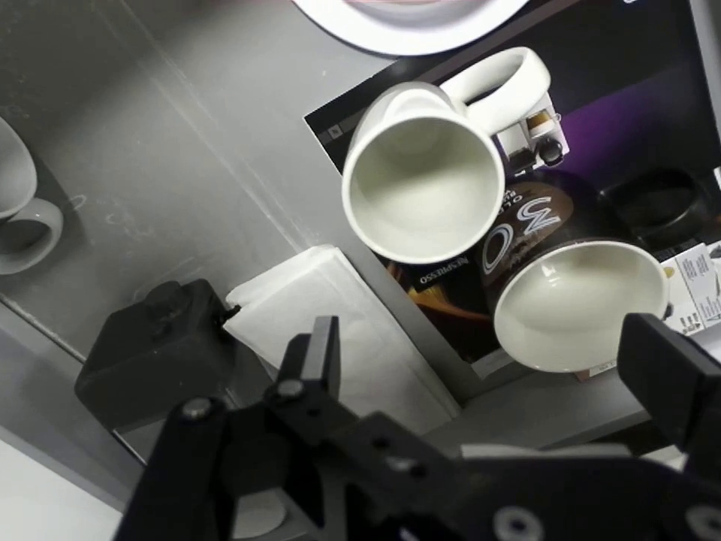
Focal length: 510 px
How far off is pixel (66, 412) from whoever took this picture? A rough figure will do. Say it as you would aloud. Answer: Four hundred fourteen millimetres.
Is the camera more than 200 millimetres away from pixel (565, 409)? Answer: Yes.
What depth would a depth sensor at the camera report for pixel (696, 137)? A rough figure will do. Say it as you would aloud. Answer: Three hundred two millimetres.
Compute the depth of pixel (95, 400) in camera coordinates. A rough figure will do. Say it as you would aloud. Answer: Three hundred thirty-one millimetres.
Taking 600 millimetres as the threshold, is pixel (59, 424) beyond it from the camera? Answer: No.
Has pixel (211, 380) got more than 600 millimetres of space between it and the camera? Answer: No.
